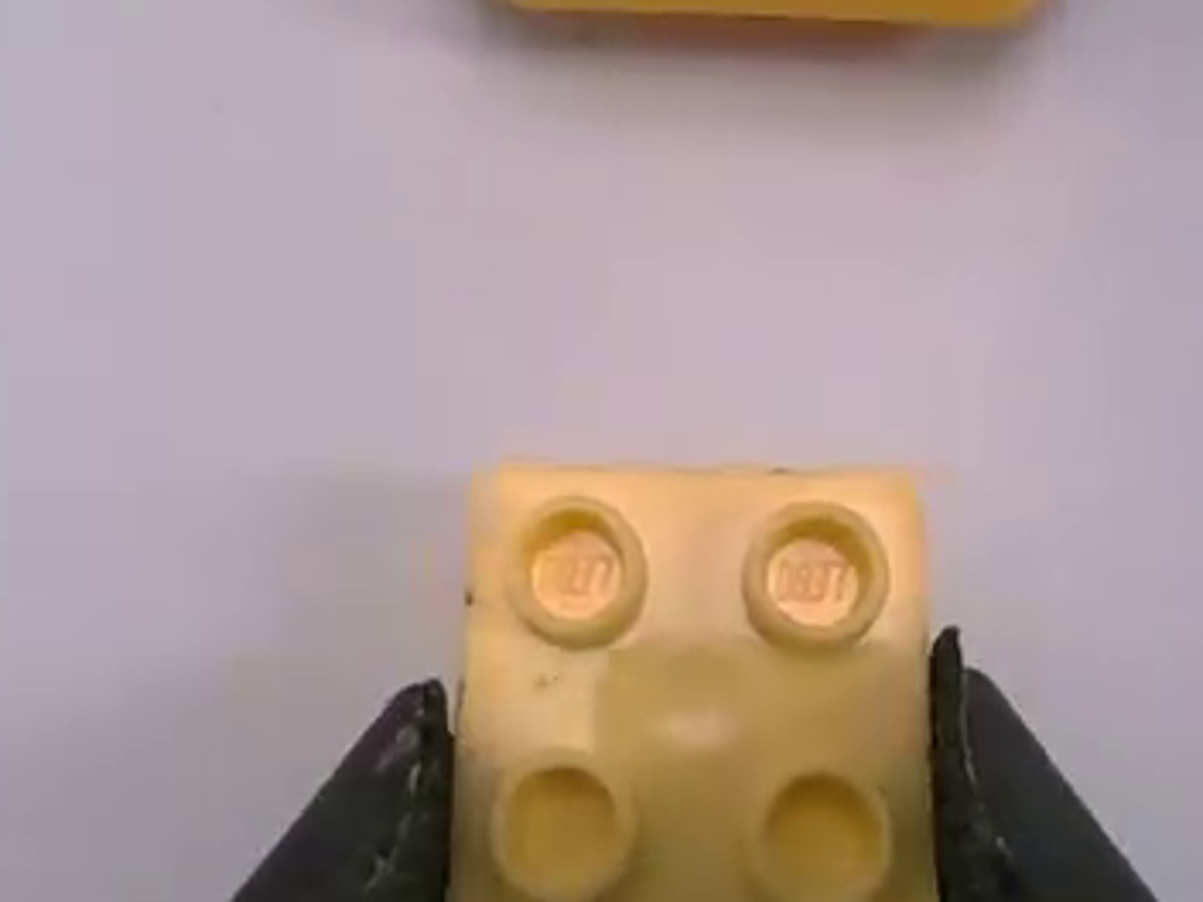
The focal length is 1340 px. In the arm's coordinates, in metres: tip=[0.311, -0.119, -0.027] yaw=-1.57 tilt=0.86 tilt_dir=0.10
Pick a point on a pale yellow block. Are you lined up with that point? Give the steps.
Pale yellow block: at (695, 644)
Going straight down, the gripper lands at: (644, 763)
Gap right in the picture ≈ 0.004 m
Gap up in the picture ≈ 0.007 m
Picture right, in the arm's axes = (cos(yaw), sin(yaw)) = (cos(-1.57), sin(-1.57)) = (0.001, -1.000)
Picture up, in the arm's axes = (-sin(yaw), cos(yaw)) = (1.000, 0.001)
Move = gap right · picture right + gap up · picture up = 0.004 · (0.001, -1.000) + 0.007 · (1.000, 0.001) = (0.007, -0.004) m
Goal = tip + move = (0.311, -0.119) + (0.007, -0.004) = (0.318, -0.123) m
Distance to move = √(0.007² + (-0.004)²) = 0.008 m
Lined up (within 0.02 m)? 0.008 < 0.02, so yes
